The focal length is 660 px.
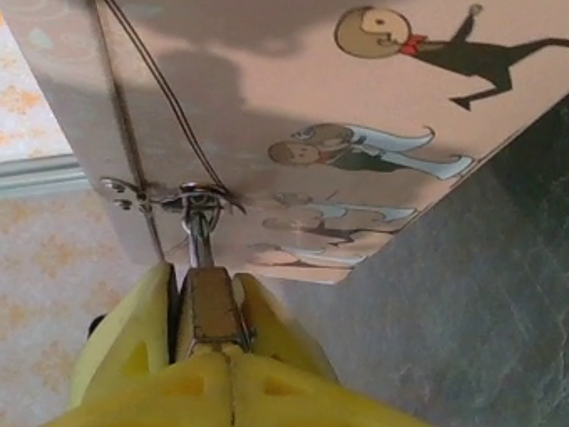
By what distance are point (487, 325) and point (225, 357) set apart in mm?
187

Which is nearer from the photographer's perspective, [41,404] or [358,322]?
[358,322]

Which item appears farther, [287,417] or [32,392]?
[32,392]

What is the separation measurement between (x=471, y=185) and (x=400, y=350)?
5.73 inches

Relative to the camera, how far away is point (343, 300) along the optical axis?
0.479 meters

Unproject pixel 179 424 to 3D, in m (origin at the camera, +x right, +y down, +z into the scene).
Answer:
(-0.012, 0.023, 0.074)

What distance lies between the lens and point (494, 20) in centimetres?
7.8

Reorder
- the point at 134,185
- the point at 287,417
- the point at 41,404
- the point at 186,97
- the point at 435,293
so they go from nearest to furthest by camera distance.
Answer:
the point at 287,417
the point at 186,97
the point at 134,185
the point at 435,293
the point at 41,404

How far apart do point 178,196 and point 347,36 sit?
72 millimetres

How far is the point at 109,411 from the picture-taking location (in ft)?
0.247

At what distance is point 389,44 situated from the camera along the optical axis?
0.084 m

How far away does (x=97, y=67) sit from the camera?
0.090m

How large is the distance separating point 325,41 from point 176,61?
2.1cm

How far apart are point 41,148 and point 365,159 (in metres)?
0.817

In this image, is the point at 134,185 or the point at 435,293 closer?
the point at 134,185

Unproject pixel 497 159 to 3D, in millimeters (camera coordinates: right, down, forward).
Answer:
(72, -19, 226)

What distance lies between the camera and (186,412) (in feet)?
0.249

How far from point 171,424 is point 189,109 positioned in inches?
1.96

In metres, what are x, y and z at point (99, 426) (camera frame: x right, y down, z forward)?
(-0.020, 0.023, 0.072)

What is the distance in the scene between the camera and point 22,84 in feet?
2.408

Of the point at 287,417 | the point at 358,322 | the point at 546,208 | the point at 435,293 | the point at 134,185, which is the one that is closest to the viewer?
the point at 287,417

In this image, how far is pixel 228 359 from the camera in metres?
0.090

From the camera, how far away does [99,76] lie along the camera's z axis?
0.305ft
